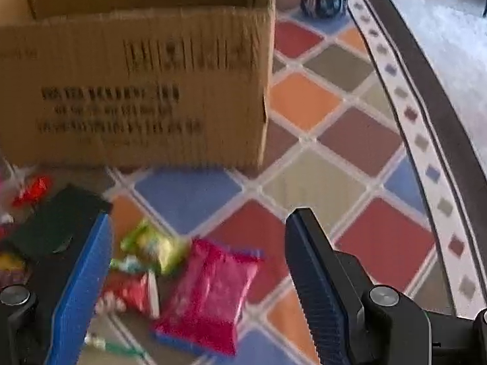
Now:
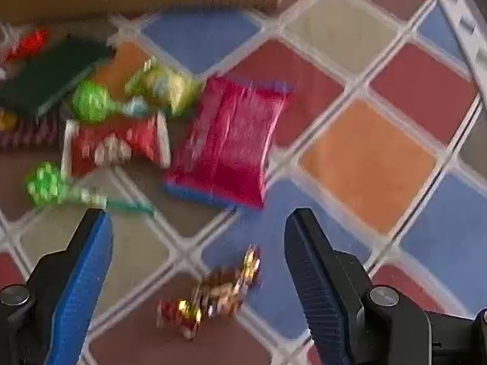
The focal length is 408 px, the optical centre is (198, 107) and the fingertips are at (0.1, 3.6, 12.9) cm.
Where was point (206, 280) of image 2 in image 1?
out of view
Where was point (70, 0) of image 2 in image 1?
[71, 152]
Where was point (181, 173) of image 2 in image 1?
[168, 324]
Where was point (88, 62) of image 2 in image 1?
[87, 216]
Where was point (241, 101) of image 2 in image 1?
[220, 265]
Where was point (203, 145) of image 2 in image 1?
[186, 303]
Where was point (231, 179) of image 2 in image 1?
[209, 331]
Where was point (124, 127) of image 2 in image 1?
[120, 284]
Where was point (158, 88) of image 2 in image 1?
[149, 249]
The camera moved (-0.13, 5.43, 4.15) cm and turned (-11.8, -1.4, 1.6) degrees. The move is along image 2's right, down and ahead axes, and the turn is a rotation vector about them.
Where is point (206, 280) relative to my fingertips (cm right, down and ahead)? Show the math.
In image 1: out of view, so can't triangulate
Depth ~ 17.7 cm
Right of the camera ~ 0.4 cm
Down from the camera ~ 8.0 cm
Offset = (right, down, depth) - fingertips = (0.4, 8.0, 17.7) - (0.1, 3.6, 12.9) = (0.3, 4.4, 4.8) cm
Would closing now pinch that exact spot? no
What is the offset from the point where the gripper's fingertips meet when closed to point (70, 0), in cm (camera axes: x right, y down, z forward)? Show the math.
In image 1: (71, 152)
Lens distortion: too large to triangulate
Depth ~ 29.1 cm
Right of the camera ~ -9.7 cm
Down from the camera ~ -8.1 cm
Offset = (right, down, depth) - fingertips = (-9.7, -8.1, 29.1) - (0.1, 3.6, 12.9) = (-9.8, -11.7, 16.2) cm
Would closing now pinch that exact spot? no
